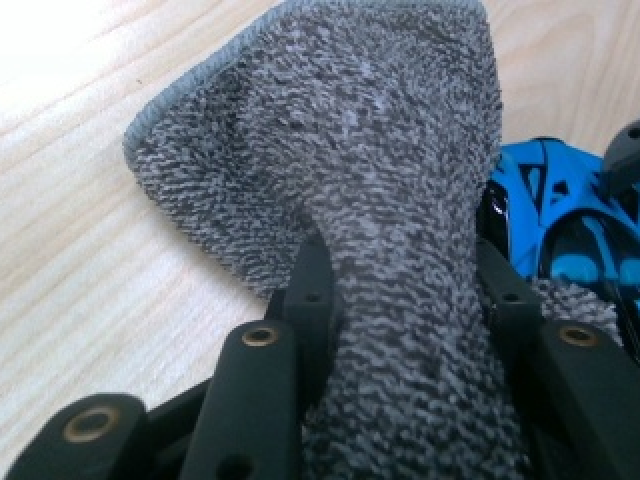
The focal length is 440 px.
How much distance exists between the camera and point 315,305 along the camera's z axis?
0.071 m

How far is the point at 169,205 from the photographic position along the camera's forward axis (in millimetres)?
102

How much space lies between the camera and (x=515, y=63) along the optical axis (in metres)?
0.171

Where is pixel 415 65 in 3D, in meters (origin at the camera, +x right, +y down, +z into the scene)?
(0.020, -0.037, 0.090)

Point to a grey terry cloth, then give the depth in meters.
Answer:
(367,151), 0.081 meters

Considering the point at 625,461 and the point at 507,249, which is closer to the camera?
the point at 625,461

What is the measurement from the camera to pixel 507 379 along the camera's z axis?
0.219 feet

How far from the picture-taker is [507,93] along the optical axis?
163 mm

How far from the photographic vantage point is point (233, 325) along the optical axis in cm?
11.2

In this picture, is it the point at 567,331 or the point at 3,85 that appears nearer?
the point at 567,331

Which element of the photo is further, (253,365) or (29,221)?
(29,221)

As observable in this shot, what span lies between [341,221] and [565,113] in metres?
0.133

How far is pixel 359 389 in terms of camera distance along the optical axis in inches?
2.44

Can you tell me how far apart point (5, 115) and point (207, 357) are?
0.092 meters

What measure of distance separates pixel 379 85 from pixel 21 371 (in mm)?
102

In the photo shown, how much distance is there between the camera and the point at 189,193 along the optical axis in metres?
0.100

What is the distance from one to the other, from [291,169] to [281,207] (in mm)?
11

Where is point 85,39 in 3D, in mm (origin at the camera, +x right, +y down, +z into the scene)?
(-76, -65, 146)
